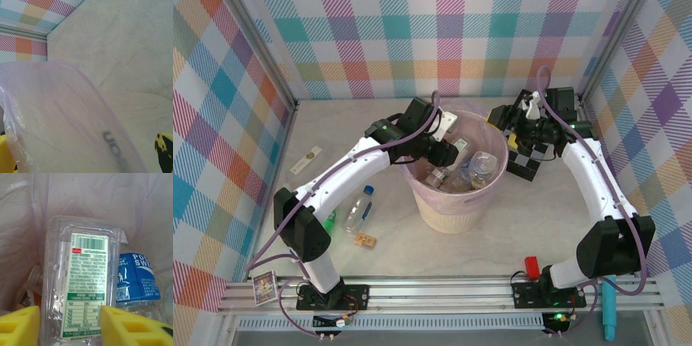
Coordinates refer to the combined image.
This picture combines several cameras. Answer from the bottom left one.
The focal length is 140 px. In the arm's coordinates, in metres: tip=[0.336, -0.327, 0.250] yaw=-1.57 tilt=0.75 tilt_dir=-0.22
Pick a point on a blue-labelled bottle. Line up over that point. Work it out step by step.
Blue-labelled bottle: at (137, 277)
Going straight down, the gripper lands at: (69, 313)
Offset right in the image ≈ 0.067 m
Offset up in the image ≈ 0.028 m
Image right, in the arm's axes = (cos(yaw), sin(yaw)) = (cos(-1.57), sin(-1.57)) = (0.001, -1.000)
Image up, in the arm's axes = (-sin(yaw), cos(yaw)) = (1.000, 0.001)
Move = offset right · image right + offset up · image up = 0.067 · (0.001, -1.000) + 0.028 · (1.000, 0.001) = (0.028, -0.067) m
New position = tip + move = (0.336, -0.327) + (0.028, -0.067) = (0.364, -0.394) m
Length of the move = √(0.028² + (-0.067)²) = 0.073 m
Lined up before the move (within 0.02 m)? 0.073 ≥ 0.02, so no
